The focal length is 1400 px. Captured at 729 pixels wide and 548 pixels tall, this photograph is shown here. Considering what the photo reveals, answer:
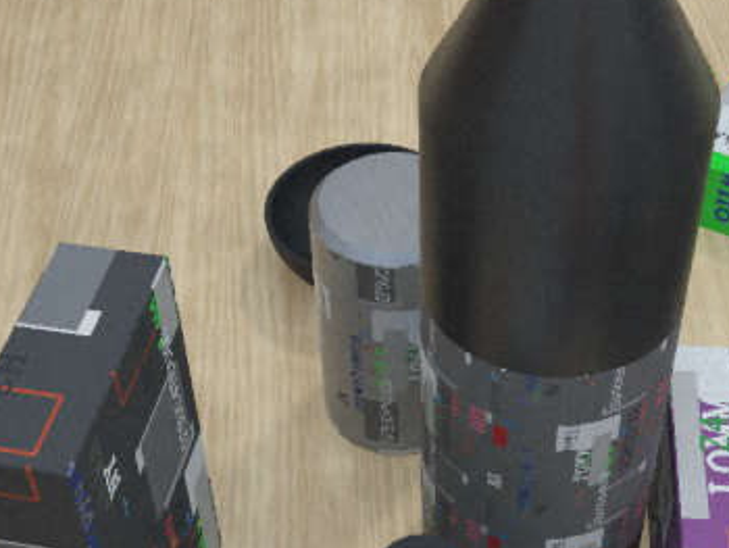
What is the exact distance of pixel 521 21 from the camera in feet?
1.225

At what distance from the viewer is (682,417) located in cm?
52.2

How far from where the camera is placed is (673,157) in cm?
38.5

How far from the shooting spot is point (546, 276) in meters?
0.404

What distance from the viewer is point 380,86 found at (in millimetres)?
800

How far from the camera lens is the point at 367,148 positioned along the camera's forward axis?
0.705m

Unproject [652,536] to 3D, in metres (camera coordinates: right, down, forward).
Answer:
(0.117, 0.106, 0.562)

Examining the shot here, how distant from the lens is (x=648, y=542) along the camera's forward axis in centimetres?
57.4

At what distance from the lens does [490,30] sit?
38.1 cm

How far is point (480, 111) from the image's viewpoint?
0.385m

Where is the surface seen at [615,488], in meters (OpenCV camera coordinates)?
(0.087, 0.074, 0.484)
